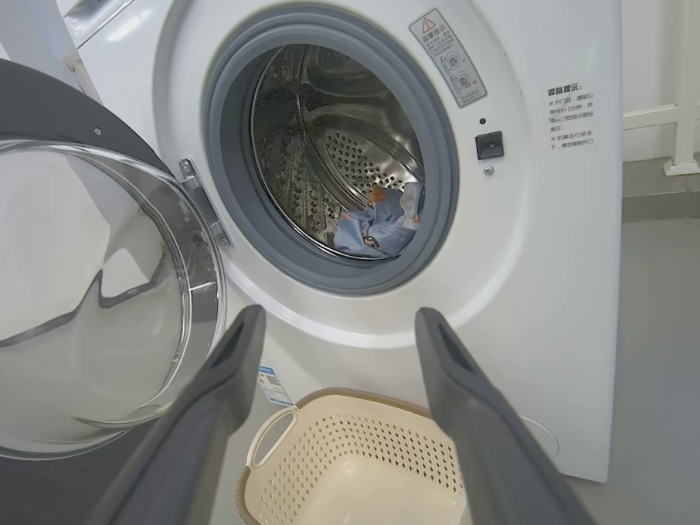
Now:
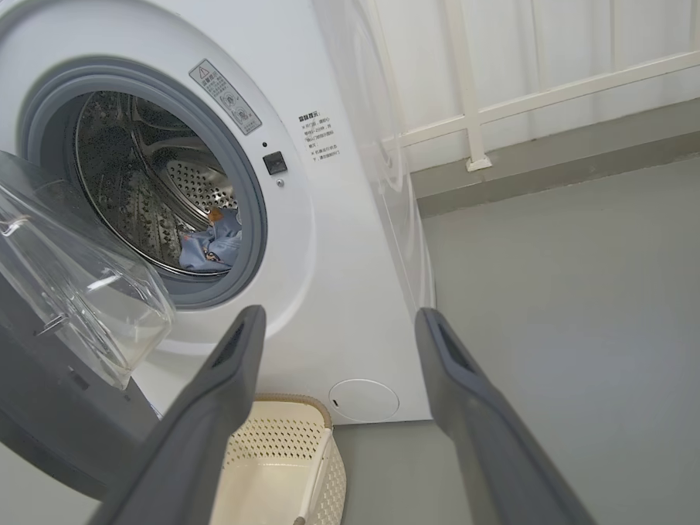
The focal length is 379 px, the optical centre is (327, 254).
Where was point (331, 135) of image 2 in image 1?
[588, 117]
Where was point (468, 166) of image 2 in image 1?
[667, 169]
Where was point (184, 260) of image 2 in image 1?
[339, 241]
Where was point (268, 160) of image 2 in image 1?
[481, 141]
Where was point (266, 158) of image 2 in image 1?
[479, 139]
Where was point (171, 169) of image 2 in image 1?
[327, 138]
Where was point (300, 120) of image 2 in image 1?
[549, 93]
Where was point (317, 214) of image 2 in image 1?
[532, 215]
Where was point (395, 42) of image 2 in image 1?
hidden
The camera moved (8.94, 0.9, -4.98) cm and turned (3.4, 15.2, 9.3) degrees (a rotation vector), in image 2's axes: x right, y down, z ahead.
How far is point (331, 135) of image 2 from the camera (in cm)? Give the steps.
Same point in image 1: (588, 117)
Lens distortion: small
Corrected for the turn = (588, 117) rotated by (-3.4, -15.2, -9.3) degrees = (438, 129)
Shift in x = 438 - 331 = 107 px
Pixels from centre = 438 - 327 = 111 px
Depth = (focal length · move right - pixels from centre · move ahead) / shift = (379 · 8.94 - 111 · (-4.98)) / 107 = (3388.26 - (-552.78)) / 107 = 3941.04 / 107 = 36.8 cm
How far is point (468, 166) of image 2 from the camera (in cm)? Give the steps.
Same point in image 1: (667, 169)
Lens distortion: too large to triangulate
Estimated depth ≈ 108.6 cm
